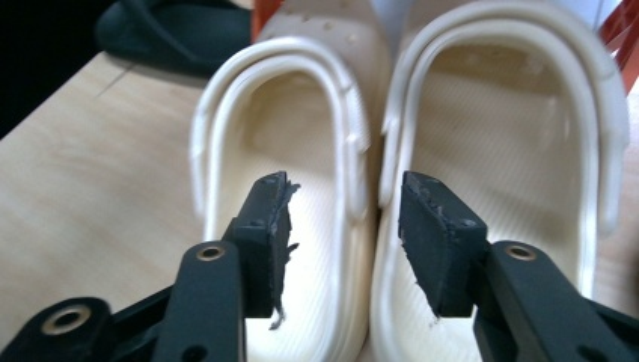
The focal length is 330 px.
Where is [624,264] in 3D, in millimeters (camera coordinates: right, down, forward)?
(161, 44, 172)

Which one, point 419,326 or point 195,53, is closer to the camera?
point 419,326

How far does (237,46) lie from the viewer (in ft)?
1.01

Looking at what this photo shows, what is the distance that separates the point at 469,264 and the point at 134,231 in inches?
10.12

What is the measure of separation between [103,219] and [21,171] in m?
0.14

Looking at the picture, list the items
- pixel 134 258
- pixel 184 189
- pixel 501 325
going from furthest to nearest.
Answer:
pixel 184 189 > pixel 134 258 > pixel 501 325

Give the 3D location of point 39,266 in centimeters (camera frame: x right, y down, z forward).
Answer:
(-22.3, 6.9, 26.0)

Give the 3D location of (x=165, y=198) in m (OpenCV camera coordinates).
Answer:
(-0.126, 0.014, 0.267)

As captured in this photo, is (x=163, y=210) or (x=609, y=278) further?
(x=163, y=210)

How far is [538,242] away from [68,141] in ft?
1.36

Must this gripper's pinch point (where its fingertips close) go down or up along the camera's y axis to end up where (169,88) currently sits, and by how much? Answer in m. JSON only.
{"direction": "up", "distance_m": 0.104}

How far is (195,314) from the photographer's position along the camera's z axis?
0.174 feet

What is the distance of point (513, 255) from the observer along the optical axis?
67mm

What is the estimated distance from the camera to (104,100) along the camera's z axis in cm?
35.9

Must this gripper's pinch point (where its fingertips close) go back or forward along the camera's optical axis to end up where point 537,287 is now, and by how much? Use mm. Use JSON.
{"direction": "back", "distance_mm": 54}

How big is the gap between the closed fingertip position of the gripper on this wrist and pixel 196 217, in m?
0.17

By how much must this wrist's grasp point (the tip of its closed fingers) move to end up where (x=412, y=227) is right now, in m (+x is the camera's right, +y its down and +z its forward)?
(0.017, 0.006, -0.020)

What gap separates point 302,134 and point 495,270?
158mm

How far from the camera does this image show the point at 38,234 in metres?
0.28

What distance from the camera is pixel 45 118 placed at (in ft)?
1.21

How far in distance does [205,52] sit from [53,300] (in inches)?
9.50

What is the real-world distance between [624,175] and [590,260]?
0.08 meters

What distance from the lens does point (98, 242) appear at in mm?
260

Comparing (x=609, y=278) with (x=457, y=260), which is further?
(x=609, y=278)

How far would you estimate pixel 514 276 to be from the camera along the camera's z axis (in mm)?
61

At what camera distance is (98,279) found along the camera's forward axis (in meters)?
0.24

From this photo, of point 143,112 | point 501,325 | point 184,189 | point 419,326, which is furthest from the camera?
point 143,112
